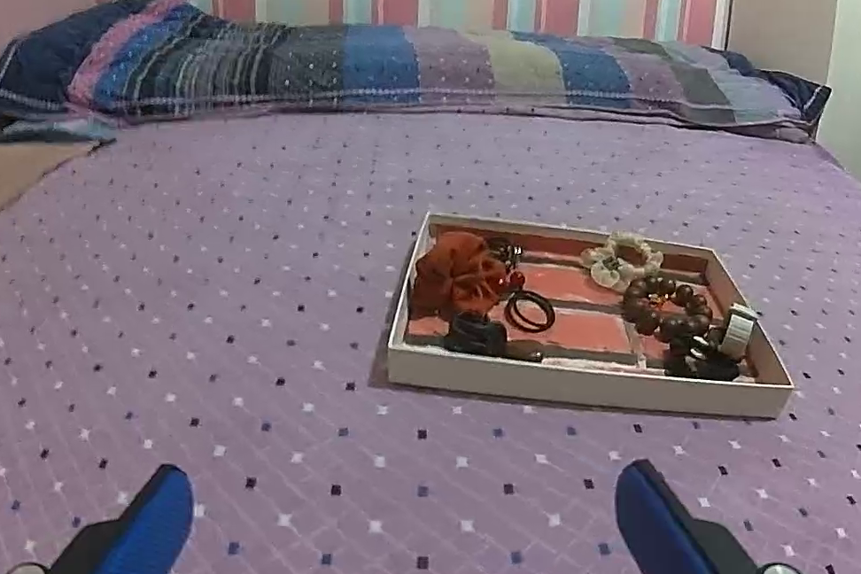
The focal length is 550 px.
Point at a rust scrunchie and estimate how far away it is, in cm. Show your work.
Position in the image: (455, 276)
Opposite edges: (457, 312), (459, 232)
Span in pixels = √((459 − 457)² + (312 − 232)²) = 80 px
Physical span ≈ 6.9 cm
Depth = focal length × physical span / span in pixels = 550 × 6.9 / 80 = 47.4 cm
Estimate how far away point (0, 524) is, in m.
0.265
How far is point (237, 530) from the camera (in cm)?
29.2
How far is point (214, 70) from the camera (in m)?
1.106
